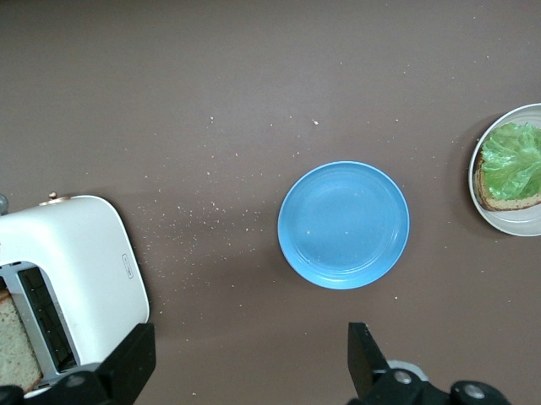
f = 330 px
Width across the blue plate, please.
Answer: About 197 mm.
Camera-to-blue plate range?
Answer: About 506 mm.
